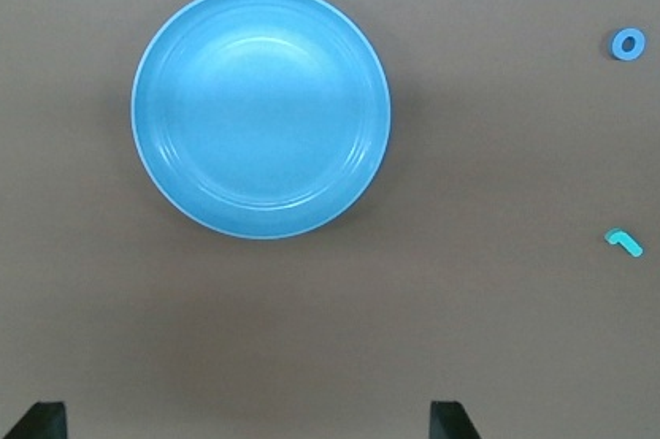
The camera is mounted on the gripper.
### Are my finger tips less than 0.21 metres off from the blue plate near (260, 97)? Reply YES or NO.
NO

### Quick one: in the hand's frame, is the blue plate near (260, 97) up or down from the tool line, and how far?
0.101 metres up

